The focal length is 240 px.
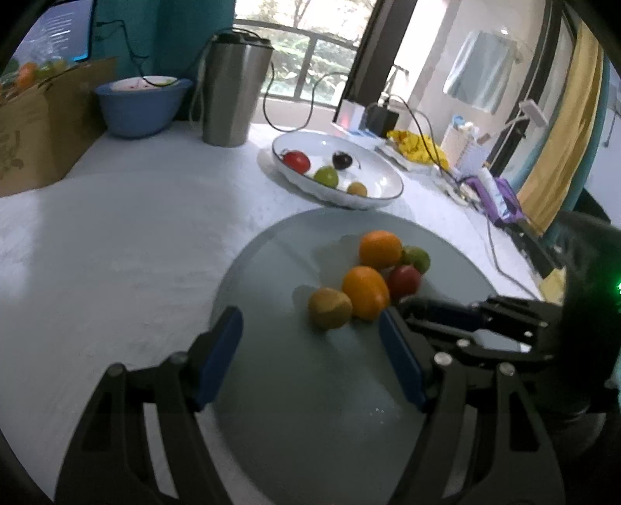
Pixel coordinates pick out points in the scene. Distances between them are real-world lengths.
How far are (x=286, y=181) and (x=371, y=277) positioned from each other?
166 millimetres

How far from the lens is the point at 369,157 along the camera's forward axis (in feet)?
1.116

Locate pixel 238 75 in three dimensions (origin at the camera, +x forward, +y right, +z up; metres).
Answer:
(0.225, -0.084, 0.213)

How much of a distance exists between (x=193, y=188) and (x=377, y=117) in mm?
406

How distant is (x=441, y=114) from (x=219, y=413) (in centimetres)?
223.7

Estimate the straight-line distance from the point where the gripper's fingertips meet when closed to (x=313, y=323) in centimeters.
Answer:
2.3

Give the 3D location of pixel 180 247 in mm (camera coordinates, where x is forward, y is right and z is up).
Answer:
(161, -96, 2)

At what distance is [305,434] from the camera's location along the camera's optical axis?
3.87 inches

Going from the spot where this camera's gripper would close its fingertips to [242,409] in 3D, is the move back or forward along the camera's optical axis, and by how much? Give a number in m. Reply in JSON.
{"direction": "back", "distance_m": 0.030}

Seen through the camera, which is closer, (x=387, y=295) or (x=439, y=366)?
(x=439, y=366)

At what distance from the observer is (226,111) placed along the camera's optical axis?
0.259 metres

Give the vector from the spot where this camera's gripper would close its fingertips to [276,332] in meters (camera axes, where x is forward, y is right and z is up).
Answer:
(0.008, -0.019, -0.015)

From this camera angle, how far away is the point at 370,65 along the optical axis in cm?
40.5

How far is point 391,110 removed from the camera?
410mm

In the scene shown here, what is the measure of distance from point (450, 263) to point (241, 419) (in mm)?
258

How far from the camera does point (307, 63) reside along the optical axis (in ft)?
4.839

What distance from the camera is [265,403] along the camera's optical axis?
4.16 inches

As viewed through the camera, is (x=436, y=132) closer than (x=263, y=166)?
No

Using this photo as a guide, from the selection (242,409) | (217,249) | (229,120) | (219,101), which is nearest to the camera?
(242,409)

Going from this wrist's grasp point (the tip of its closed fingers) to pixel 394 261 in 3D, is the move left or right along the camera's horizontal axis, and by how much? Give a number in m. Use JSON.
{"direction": "right", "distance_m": 0.069}

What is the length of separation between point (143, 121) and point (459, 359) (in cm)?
41.3

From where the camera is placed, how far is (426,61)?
54.85 inches

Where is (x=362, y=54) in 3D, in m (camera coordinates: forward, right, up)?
(0.408, 0.129, 0.463)

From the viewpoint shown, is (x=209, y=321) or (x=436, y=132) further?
(x=436, y=132)

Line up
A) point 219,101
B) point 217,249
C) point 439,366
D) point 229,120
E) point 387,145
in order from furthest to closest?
point 387,145 → point 229,120 → point 219,101 → point 217,249 → point 439,366

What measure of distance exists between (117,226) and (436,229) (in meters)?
0.362

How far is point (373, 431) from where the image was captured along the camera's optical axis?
105 millimetres
